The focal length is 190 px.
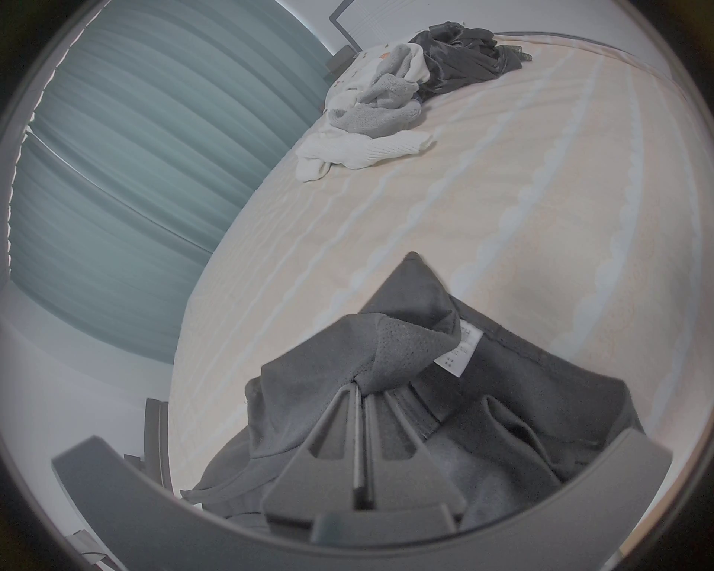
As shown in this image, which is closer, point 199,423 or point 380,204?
point 380,204

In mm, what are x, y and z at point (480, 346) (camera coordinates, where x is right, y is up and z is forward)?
(72, -35, 97)

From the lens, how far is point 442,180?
0.549ft

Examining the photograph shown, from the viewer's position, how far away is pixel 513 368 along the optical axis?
82mm

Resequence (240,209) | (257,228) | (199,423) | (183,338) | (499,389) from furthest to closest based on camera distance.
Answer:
(240,209), (183,338), (257,228), (199,423), (499,389)

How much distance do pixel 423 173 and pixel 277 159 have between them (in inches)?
54.42

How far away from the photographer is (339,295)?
19.1 centimetres

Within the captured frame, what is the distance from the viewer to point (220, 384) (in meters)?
0.29

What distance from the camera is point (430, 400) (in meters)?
0.10

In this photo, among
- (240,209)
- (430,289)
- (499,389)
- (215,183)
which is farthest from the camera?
(240,209)

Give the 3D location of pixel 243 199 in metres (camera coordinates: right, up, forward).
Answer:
(-0.815, 0.616, 1.194)

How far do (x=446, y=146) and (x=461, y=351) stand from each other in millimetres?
222

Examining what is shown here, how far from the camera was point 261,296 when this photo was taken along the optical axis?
30.2 centimetres

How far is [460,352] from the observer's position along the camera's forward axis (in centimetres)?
10.3

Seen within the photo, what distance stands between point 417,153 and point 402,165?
0.084ft

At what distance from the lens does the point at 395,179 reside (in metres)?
0.21

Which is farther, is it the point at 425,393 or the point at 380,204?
the point at 380,204

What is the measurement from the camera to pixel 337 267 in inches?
8.30

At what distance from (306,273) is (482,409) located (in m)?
0.23

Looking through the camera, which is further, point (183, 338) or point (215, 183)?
point (215, 183)

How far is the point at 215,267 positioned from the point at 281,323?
2.460 ft

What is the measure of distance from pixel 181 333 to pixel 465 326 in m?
1.33

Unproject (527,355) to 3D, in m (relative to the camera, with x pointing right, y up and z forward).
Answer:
(0.095, -0.039, 0.081)
